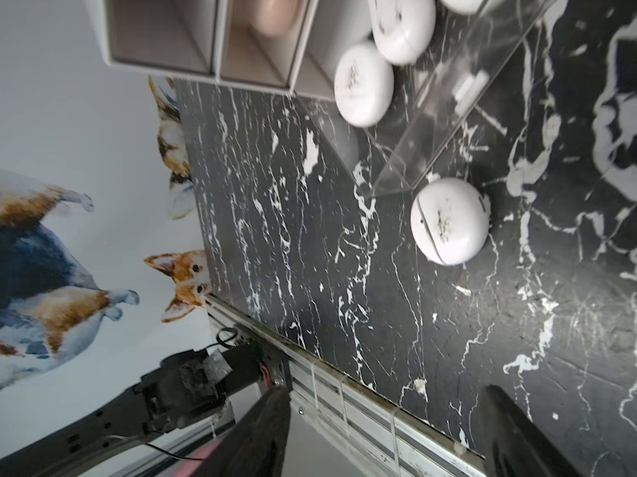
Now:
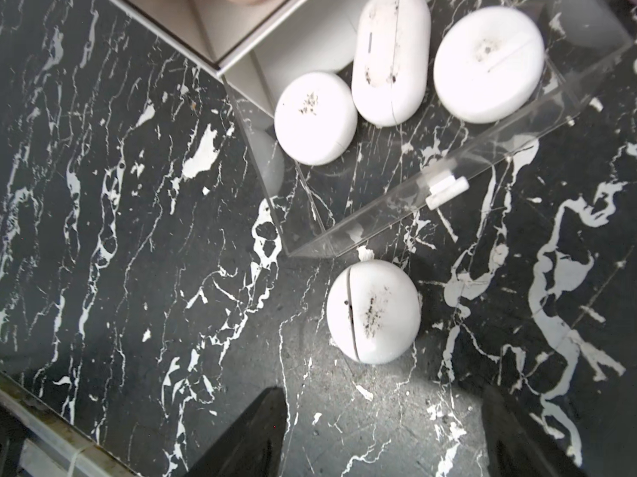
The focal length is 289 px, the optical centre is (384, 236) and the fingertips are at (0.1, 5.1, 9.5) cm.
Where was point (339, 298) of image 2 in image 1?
[416, 219]
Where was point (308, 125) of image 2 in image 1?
[357, 94]
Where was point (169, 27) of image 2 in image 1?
[255, 79]
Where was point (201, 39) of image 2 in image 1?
[275, 74]
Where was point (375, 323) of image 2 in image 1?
[446, 230]
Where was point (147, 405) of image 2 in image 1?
[335, 330]
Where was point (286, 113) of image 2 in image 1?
[340, 95]
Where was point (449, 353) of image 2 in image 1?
[525, 238]
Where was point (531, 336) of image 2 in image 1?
[605, 197]
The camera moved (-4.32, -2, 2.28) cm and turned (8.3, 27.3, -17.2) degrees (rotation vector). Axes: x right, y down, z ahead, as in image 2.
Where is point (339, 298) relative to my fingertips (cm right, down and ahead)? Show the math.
Same point in image 1: (416, 219)
Lens distortion: small
Corrected for the turn = (416, 219) rotated by (-8.3, -27.3, 17.2) degrees = (272, 250)
Shift in x = 272 - 339 = -67 px
Pixels from centre = 272 - 384 = -112 px
Depth = (focal length * move right - pixels from centre * move ahead) / shift = (289 * (-4.32) - (-112) * 2.28) / (-67) = (-1248.48 - (-255.36)) / (-67) = -993.12 / (-67) = 14.8 cm
Right of the camera: about -2.3 cm
Down from the camera: about 3.0 cm
From the fingertips = (right, down, depth) - fingertips = (-2.3, 3.0, 14.8) - (0.1, 5.1, 9.5) = (-2.4, -2.1, 5.3) cm
Between the fingers? no
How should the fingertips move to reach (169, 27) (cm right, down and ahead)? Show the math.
Same point in image 1: (255, 79)
Lens distortion: small, but non-square pixels can throw off triangulation
Depth: about 12.1 cm
Right of the camera: about -9.0 cm
Down from the camera: about -8.2 cm
From the fingertips = (right, down, depth) - fingertips = (-9.0, -8.2, 12.1) - (0.1, 5.1, 9.5) = (-9.1, -13.3, 2.6) cm
Between the fingers? no
